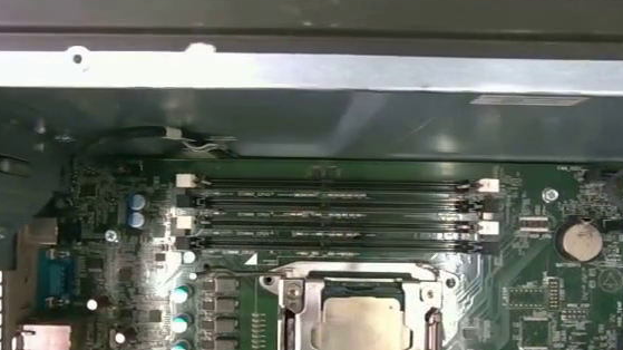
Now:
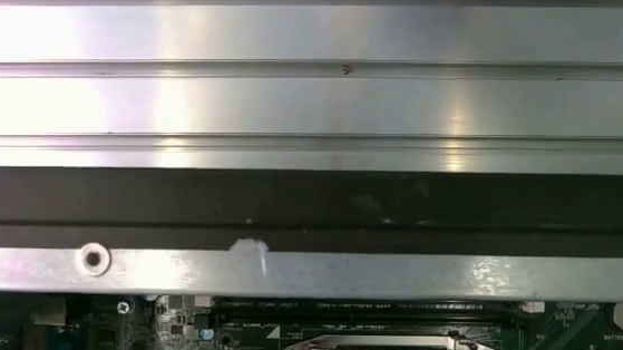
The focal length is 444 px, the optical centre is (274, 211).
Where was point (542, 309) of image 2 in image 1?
[496, 232]
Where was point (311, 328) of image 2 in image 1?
[286, 255]
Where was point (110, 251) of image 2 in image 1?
[91, 53]
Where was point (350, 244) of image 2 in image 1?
[279, 46]
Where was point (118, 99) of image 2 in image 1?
hidden
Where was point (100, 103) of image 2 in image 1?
hidden
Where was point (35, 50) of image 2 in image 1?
hidden
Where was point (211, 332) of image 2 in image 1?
[192, 255]
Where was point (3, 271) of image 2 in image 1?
[5, 70]
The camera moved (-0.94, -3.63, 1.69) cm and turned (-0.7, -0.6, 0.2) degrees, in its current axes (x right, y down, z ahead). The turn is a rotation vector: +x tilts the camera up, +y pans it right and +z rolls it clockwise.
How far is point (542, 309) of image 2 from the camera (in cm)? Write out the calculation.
Same point in image 1: (496, 232)
Lens distortion: small
Corrected for the turn = (496, 232) rotated by (0.7, 0.6, -0.2) degrees = (502, 226)
Parallax in y = 226 − 309 = -83 px
Pixels from centre = 226 − 211 = 15 px
Depth = (focal length × move down − pixels from centre × move ahead) ÷ parallax = (444 × (-3.63) − 15 × 1.69) ÷ (-83) = (-1611.72 − 25.35) ÷ (-83) = -1637.07 ÷ (-83) = 19.7 cm
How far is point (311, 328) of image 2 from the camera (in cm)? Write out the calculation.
Same point in image 1: (286, 255)
Lens distortion: small
Corrected for the turn = (286, 255) rotated by (0.7, 0.6, -0.2) degrees = (291, 249)
Parallax in y = 249 − 328 = -79 px
Pixels from centre = 249 − 211 = 38 px
Depth = (focal length × move down − pixels from centre × move ahead) ÷ parallax = (444 × (-3.63) − 38 × 1.69) ÷ (-79) = (-1611.72 − 64.22) ÷ (-79) = -1675.94 ÷ (-79) = 21.2 cm
